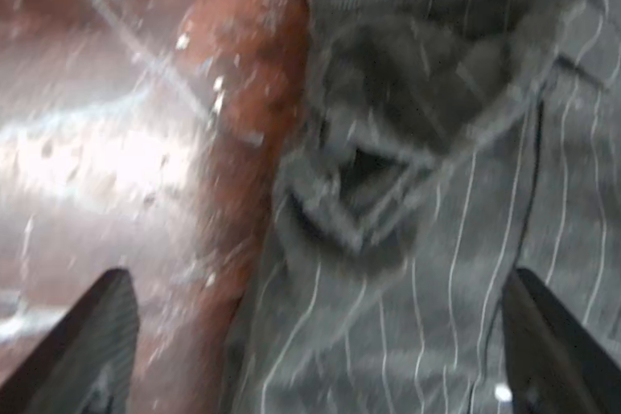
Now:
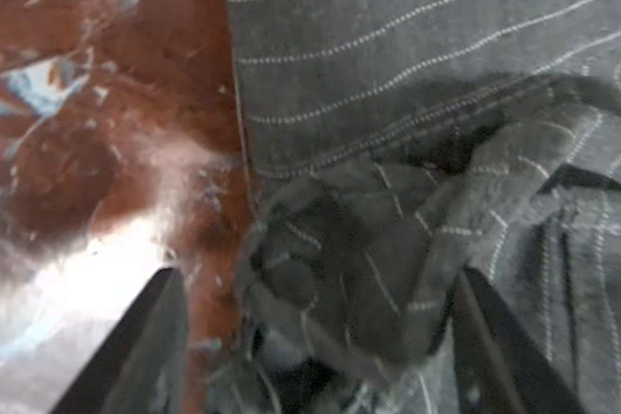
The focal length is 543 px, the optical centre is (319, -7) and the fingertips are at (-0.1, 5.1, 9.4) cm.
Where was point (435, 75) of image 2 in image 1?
out of view
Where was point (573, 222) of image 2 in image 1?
[550, 93]
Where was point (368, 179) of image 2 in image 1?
[399, 27]
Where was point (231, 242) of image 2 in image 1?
[284, 60]
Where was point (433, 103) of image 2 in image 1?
out of view
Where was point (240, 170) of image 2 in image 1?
[293, 4]
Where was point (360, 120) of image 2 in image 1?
out of view
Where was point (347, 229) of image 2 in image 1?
[384, 65]
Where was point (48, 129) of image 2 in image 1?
out of view
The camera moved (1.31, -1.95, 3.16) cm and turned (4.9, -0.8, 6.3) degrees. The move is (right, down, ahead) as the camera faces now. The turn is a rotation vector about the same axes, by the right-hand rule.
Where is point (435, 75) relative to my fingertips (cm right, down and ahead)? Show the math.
Match in image 1: out of view, so can't triangulate
Depth ≈ 10.5 cm
Right of the camera = (x - centre x) * depth / focal length = (435 - 319) * 10.5 / 543 = 2.2 cm
Down from the camera = (y - centre y) * depth / focal length = (75 - (-7)) * 10.5 / 543 = 1.6 cm
Offset = (right, down, depth) - fingertips = (2.2, 1.6, 10.5) - (-0.1, 5.1, 9.4) = (2.3, -3.5, 1.1) cm
Between the fingers? no
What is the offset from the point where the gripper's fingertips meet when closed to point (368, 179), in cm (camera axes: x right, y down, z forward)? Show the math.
Match in image 1: (399, 27)
Lens distortion: small, but non-square pixels can throw off triangulation
Depth ≈ 10.2 cm
Right of the camera ≈ 0.9 cm
Down from the camera ≈ 3.3 cm
Offset = (right, down, depth) - fingertips = (0.9, 3.3, 10.2) - (-0.1, 5.1, 9.4) = (1.0, -1.8, 0.8) cm
Between the fingers? no
